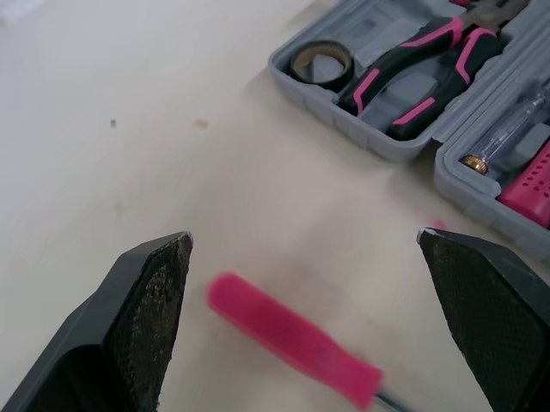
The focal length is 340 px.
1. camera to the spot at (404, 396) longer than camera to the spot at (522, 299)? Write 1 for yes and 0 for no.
1
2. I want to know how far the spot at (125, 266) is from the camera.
2.8 in
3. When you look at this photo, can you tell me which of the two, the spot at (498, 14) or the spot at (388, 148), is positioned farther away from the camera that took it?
the spot at (498, 14)
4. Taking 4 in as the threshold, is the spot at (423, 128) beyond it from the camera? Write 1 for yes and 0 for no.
1
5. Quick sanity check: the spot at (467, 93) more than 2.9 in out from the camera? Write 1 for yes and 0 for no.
1
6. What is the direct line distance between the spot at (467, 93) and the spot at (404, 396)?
6.1 in
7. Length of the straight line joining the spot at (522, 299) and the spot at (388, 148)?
5.1 in
